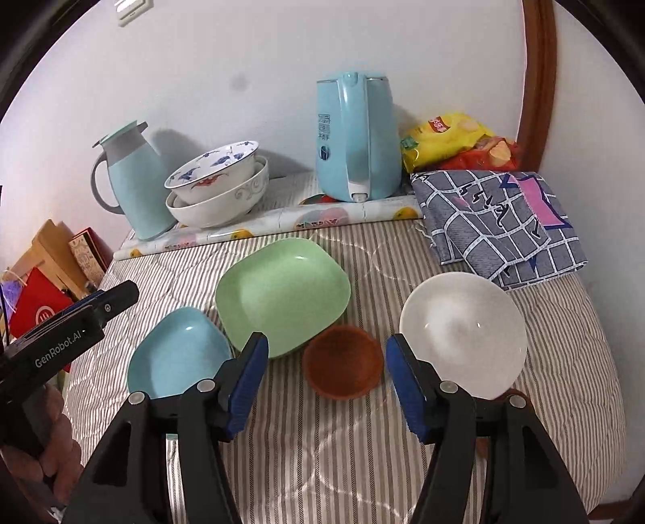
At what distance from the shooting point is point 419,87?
352 mm

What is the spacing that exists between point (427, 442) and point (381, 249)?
27.9cm

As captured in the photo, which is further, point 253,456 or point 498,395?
point 253,456

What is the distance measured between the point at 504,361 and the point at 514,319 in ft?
0.133

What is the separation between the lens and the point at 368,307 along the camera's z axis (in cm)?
27.1

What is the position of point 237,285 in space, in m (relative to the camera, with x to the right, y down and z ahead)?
(-0.114, 0.013, 0.300)

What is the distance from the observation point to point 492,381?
0.530 ft

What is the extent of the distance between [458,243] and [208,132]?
1.608 feet

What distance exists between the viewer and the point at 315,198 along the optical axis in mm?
416

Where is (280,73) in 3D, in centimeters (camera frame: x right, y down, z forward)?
(-8.5, -36.4, 33.2)

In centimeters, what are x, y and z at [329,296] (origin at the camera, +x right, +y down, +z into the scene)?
(0.2, 2.5, 28.1)

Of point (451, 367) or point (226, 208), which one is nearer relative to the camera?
point (451, 367)

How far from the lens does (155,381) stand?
230 mm

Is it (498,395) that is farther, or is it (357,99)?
(357,99)

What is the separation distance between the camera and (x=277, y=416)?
0.207m

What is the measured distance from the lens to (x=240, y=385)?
3.00 inches

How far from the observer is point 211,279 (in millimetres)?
328

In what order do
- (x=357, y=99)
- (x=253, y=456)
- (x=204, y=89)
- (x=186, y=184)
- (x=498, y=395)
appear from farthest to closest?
(x=204, y=89)
(x=186, y=184)
(x=357, y=99)
(x=253, y=456)
(x=498, y=395)

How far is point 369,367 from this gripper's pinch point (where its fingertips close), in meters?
0.105

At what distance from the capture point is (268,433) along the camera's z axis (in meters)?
0.195

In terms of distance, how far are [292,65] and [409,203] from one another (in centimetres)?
32.6

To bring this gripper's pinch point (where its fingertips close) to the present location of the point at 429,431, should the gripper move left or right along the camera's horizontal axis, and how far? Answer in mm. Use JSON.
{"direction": "right", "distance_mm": 30}

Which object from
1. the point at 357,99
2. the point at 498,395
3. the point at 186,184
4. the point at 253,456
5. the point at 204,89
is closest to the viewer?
the point at 498,395

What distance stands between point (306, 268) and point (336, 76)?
26.4 cm

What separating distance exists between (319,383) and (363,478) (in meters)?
0.100

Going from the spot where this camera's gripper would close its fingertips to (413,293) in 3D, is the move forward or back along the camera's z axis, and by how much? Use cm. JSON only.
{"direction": "forward", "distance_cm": 7.7}

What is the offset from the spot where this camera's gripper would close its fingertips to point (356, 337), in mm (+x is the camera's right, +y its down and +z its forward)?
(25, 22, 97)
